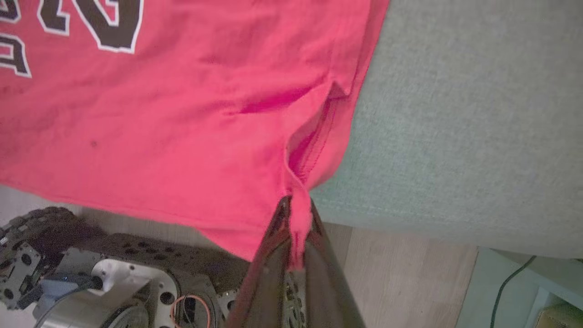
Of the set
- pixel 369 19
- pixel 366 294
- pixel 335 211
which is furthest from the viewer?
pixel 366 294

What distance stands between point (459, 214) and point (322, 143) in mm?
111

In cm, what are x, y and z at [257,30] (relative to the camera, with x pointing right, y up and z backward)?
(-2.0, 7.8, -13.1)

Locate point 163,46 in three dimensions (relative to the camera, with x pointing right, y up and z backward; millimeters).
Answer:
(-80, 74, -140)

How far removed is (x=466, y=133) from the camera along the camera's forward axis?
0.466 feet

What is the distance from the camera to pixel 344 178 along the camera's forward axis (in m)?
0.16

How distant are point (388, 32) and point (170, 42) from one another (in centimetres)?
13.3

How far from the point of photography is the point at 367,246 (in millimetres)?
550

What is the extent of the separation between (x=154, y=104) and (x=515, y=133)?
233 mm

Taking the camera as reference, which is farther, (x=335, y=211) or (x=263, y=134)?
(x=335, y=211)

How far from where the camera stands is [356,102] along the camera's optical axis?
143 mm

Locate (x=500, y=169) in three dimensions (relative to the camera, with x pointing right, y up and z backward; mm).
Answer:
(137, -3, -145)

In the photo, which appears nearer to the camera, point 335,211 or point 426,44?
point 426,44

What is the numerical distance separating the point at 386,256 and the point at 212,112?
0.56 m

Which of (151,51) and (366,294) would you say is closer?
(151,51)

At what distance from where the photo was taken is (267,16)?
0.13m

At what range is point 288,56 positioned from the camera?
0.13 meters

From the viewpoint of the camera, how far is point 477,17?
0.13 meters

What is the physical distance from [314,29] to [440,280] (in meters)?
0.66

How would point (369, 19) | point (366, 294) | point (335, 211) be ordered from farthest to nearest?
point (366, 294)
point (335, 211)
point (369, 19)

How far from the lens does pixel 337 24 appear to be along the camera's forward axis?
0.13 metres

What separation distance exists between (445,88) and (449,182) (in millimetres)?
61

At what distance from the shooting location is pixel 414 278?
55.4cm
